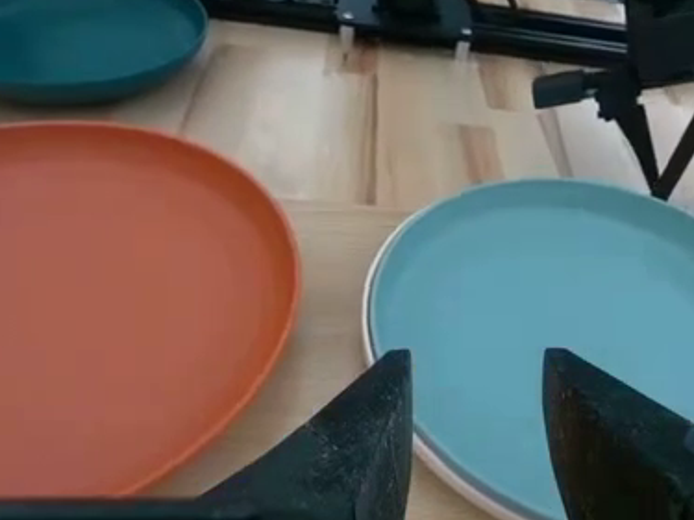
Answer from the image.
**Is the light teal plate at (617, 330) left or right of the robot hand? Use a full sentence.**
With the gripper as reference, the light teal plate at (617, 330) sits to the right.

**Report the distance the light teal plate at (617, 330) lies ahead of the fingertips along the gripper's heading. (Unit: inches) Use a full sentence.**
The light teal plate at (617, 330) lies ahead of the gripper tips, along the gripper axis, by 6.0 in.

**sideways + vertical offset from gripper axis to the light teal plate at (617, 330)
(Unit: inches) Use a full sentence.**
Aligning the claw with the light teal plate at (617, 330) in the gripper's frame takes 3.0 in right and 2.7 in down.

